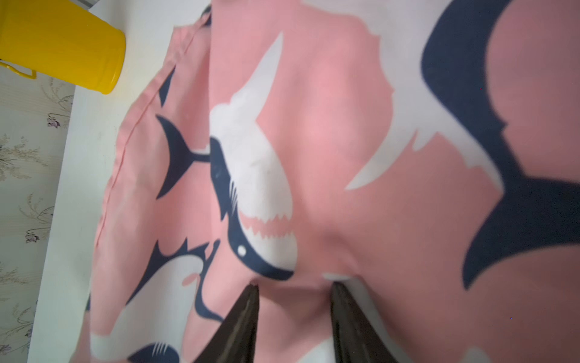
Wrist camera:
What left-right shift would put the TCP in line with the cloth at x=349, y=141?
2.4 centimeters right
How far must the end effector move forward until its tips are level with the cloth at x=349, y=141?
2.1 centimeters
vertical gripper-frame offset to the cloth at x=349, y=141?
6.3 centimeters up
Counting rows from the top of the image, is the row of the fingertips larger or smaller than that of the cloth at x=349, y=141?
larger
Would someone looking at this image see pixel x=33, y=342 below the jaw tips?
yes
